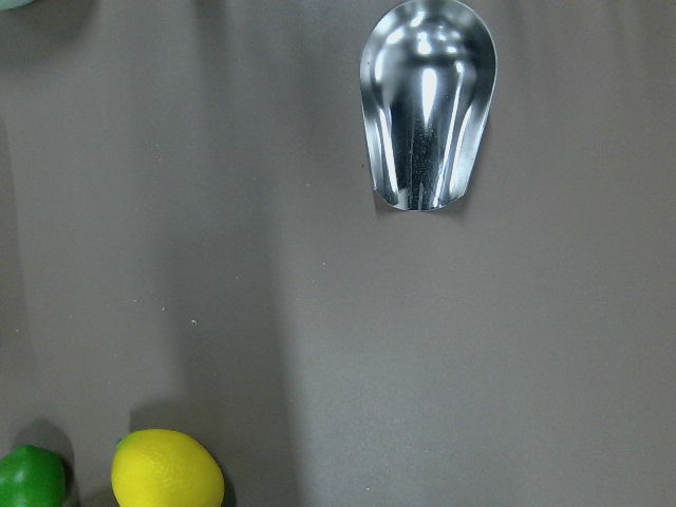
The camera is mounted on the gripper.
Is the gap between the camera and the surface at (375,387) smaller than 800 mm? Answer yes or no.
Yes.

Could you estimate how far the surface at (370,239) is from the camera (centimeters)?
38.5 cm, roughly.

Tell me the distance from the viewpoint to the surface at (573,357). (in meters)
It's roughly 0.379 m from the lens.

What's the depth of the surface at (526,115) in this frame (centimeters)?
Close to 37.7 cm.

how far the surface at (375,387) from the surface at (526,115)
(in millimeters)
It comes to 242 mm.

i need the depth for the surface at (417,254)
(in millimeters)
That's 383 mm.

